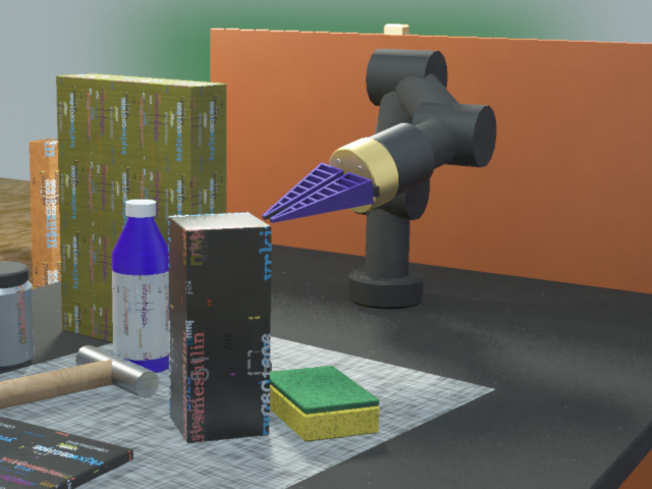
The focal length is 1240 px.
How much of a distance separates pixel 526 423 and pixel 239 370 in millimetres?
270

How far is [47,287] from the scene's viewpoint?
1.603 m

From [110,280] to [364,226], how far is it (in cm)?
56.8

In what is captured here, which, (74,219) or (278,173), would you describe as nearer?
(74,219)

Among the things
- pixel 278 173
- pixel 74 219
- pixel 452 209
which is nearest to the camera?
pixel 74 219

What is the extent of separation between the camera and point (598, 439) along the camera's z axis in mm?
1089

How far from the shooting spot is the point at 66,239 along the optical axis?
137.5cm

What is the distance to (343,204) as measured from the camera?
1323 mm

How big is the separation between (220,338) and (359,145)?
1.254 feet

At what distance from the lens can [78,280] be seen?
137.3 cm

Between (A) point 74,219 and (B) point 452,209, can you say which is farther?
(B) point 452,209

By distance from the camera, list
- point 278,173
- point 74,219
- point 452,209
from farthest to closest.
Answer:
point 278,173 → point 452,209 → point 74,219

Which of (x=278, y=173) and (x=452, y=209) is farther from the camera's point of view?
(x=278, y=173)

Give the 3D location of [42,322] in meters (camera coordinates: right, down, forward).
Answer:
(-0.329, 0.090, 1.436)

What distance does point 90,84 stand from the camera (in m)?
1.316

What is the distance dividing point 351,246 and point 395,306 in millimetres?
331

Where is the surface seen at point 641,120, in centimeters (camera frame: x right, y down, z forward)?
(40.7, -16.0, 160.3)

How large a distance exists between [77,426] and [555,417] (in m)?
0.434

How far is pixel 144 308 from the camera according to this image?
4.048 ft

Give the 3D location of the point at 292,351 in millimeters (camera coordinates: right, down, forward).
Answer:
(-36, 116, 1336)

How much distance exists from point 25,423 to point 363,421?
29.3 centimetres

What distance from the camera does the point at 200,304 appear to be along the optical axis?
1.037 m

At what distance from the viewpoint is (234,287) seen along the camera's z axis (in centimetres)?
104.5
